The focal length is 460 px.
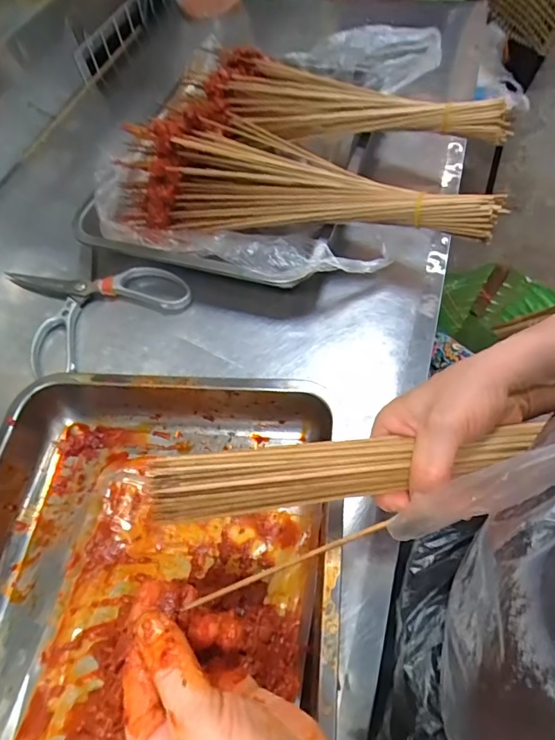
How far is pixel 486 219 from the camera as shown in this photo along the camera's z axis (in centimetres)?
41.8

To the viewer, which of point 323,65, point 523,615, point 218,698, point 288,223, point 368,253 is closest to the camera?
point 523,615

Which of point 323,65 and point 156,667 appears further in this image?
point 323,65

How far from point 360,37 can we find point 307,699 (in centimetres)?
74.6

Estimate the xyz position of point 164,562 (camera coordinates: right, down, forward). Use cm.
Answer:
(-8.9, 15.2, 36.5)

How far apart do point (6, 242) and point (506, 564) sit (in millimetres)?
635

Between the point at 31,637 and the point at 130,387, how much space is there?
0.203 meters

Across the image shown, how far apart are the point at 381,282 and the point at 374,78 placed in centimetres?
33.6

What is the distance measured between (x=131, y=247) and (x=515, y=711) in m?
0.491

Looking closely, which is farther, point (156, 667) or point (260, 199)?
point (260, 199)

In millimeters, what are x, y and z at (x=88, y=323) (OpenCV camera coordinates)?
(-207, -51, 506)

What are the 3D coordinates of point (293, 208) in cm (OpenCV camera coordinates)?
(1.7, -16.5, 47.2)

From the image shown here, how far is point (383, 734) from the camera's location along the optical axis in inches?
12.50

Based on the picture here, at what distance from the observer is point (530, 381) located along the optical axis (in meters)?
0.288

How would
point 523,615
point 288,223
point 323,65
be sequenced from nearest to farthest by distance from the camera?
point 523,615 < point 288,223 < point 323,65

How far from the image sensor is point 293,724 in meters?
0.215

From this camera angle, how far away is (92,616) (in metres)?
0.350

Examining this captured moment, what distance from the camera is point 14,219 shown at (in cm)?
60.6

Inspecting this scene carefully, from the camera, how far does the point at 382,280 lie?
49.3 cm

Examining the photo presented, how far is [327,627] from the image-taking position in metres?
0.288

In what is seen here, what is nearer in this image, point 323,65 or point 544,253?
point 323,65

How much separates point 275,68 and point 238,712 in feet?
2.278

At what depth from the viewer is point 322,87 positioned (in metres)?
0.577
